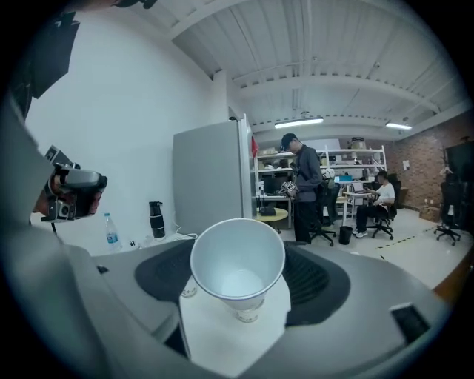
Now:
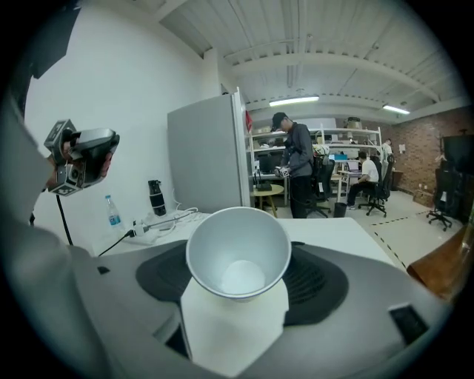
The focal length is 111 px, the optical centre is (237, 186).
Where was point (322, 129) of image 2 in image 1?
[326, 150]
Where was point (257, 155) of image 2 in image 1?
[261, 175]
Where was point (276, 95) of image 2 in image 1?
[282, 118]
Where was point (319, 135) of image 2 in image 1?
[324, 156]
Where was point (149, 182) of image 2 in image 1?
[150, 203]
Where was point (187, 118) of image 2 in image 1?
[193, 142]
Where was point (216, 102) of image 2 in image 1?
[222, 127]
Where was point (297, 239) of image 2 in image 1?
hidden
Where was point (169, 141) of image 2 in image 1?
[174, 163]
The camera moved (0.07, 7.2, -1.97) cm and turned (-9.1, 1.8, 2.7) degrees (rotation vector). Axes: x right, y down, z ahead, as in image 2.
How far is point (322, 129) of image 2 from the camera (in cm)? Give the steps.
Match in image 1: (326, 150)
Lens distortion: too large to triangulate
Depth by eye: about 229.3 cm
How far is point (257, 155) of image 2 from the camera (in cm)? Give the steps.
Match in image 1: (261, 175)
Lens distortion: small
Without the rotation = (261, 175) rotated by (9.1, -1.8, -2.7) degrees = (257, 156)
Shift in y = 156 - 155 = 1 px, too small to triangulate
Depth by eye: about 340.2 cm
